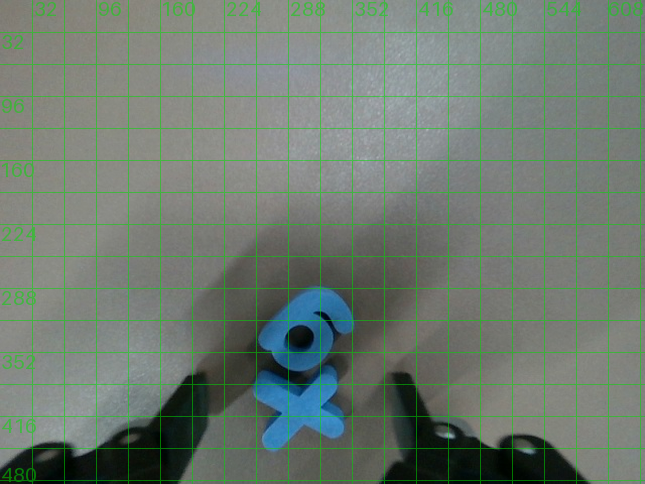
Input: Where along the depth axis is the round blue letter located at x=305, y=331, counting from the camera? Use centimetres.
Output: approximately 15.2 centimeters
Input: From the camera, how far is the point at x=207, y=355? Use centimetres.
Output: approximately 15.4 centimeters
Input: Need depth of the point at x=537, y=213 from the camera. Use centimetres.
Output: approximately 14.6 centimeters
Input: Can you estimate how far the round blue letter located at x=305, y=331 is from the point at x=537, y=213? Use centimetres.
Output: approximately 9.9 centimeters
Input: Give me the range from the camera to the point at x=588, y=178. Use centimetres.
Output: approximately 14.4 centimeters
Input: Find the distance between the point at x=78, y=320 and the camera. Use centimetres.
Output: approximately 15.2 centimeters
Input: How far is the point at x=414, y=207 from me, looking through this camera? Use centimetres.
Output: approximately 14.6 centimeters
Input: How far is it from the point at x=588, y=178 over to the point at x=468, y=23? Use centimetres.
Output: approximately 7.2 centimeters
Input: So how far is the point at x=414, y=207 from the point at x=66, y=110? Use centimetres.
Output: approximately 13.4 centimeters
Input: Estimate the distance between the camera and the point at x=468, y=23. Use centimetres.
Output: approximately 13.9 centimeters
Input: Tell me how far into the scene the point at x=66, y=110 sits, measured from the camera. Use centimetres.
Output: approximately 14.3 centimeters
